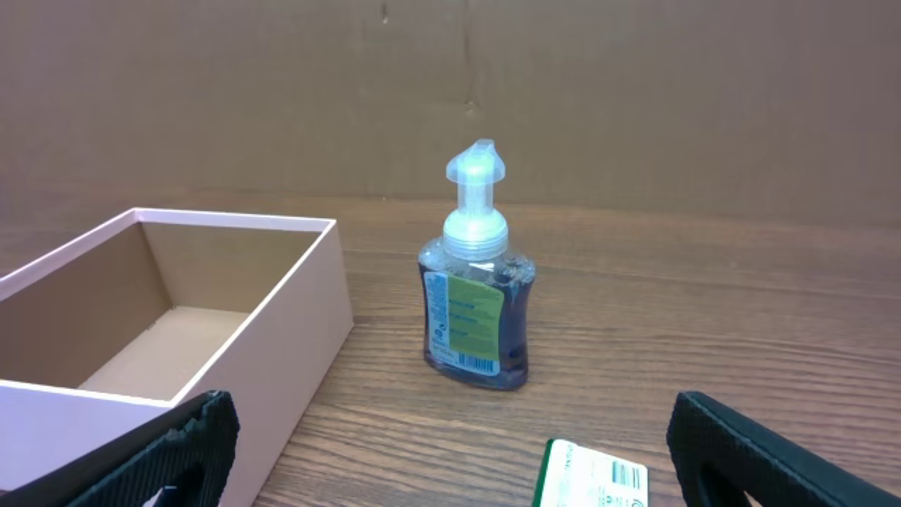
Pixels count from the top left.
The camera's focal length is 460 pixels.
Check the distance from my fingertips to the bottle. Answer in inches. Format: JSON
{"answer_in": 7.9}
